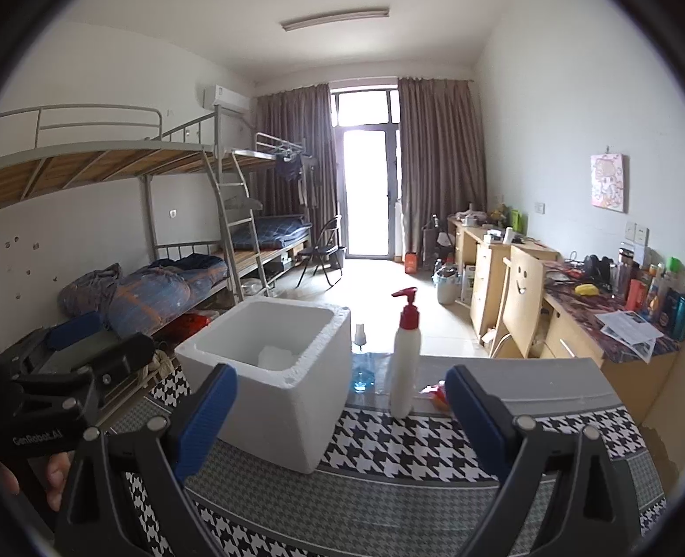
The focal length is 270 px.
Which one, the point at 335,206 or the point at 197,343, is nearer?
the point at 197,343

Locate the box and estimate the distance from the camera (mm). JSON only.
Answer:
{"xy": [269, 379], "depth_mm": 229}

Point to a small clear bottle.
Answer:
(362, 366)

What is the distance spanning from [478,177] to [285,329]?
12.142ft

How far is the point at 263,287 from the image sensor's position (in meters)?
2.264

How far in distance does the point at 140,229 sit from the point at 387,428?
8.879ft

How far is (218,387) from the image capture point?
0.088m

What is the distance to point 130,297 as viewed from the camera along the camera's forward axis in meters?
1.057

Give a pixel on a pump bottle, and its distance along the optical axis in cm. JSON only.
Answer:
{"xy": [406, 357], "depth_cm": 33.5}

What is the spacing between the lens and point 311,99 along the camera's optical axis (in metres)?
3.335

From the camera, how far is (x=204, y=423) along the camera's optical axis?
74mm

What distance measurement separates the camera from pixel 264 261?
2684mm

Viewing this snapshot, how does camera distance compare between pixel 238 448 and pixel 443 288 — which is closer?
pixel 238 448

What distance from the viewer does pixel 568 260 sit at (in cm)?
112.7

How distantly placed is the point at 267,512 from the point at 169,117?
130.61 inches

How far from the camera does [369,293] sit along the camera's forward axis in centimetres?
281.7

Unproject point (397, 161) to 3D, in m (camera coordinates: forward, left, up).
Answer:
(3.549, -0.783, 1.676)

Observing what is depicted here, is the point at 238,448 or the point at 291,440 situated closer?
the point at 291,440

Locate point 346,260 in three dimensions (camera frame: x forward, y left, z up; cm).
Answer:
(408.8, -6.0, 27.9)

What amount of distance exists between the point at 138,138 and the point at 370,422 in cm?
295.8
